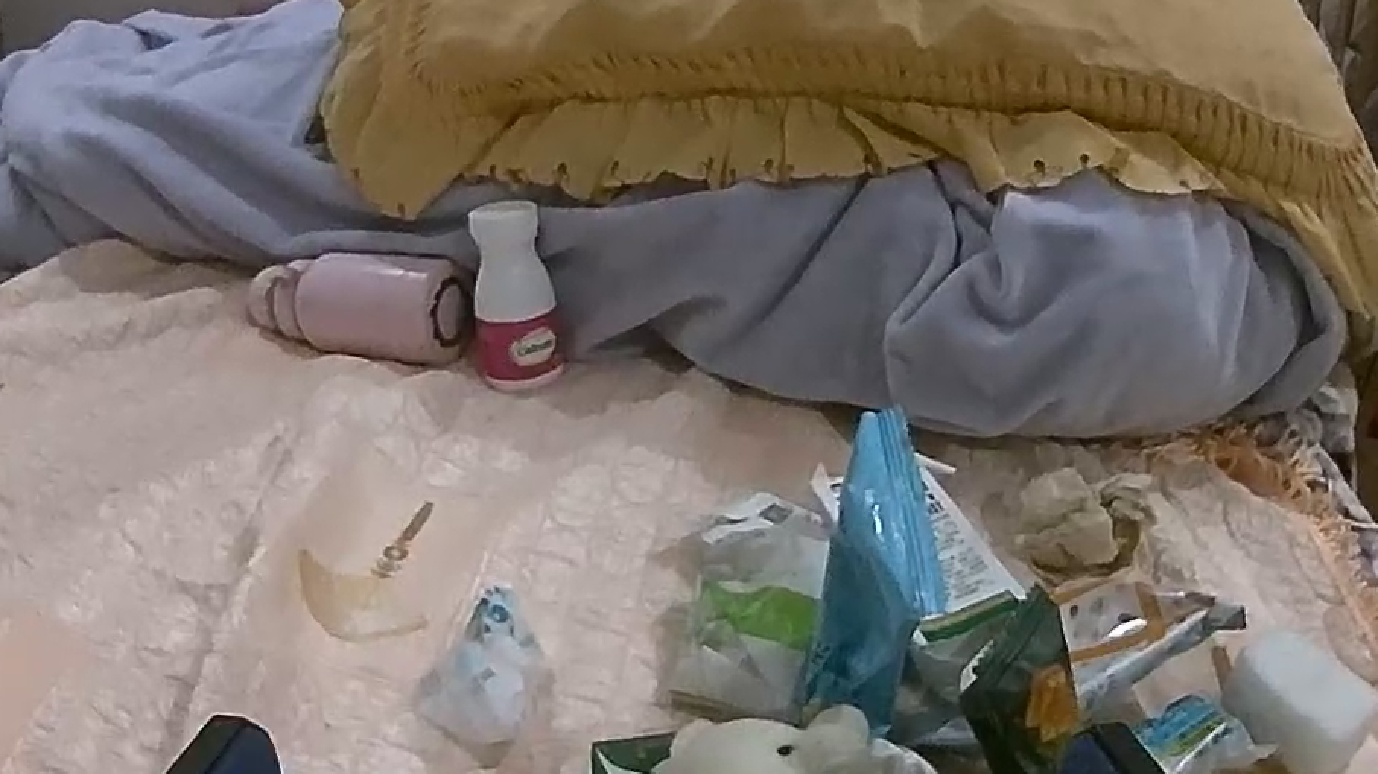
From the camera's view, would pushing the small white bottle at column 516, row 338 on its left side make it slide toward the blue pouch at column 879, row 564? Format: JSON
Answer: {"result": "yes"}
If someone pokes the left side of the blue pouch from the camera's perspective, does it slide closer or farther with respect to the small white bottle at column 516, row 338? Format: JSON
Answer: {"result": "farther"}
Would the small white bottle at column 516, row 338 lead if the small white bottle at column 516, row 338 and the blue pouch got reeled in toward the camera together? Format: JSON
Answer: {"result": "no"}
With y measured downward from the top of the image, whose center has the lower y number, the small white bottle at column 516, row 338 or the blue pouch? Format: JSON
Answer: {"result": "the small white bottle"}
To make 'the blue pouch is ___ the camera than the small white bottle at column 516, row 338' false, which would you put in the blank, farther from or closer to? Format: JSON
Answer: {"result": "farther from"}
